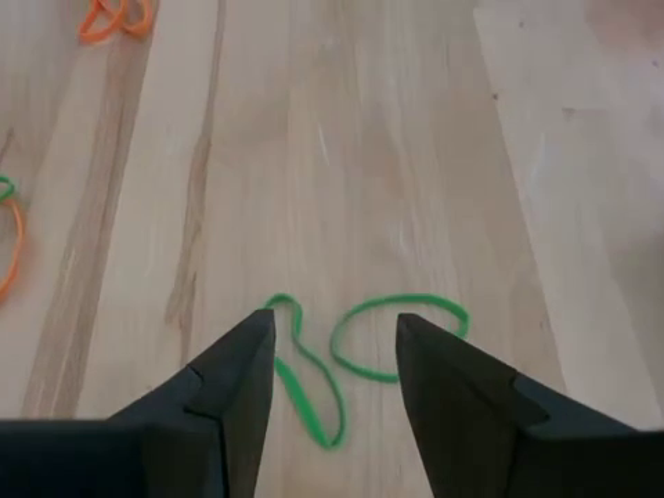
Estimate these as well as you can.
Operator: How far would I have to move to get from the spot at column 76, row 91 to the spot at column 179, row 145 in a straight line? Answer in mm.
Robot: Approximately 78 mm.
Operator: Work out how far the spot at column 498, row 98 is from the camera's viewpoint. Answer in mm.
Robot: Approximately 313 mm.
Operator: Compare the depth of the spot at column 186, row 282 and the spot at column 241, row 74. Which is farther?
Robot: The spot at column 241, row 74.
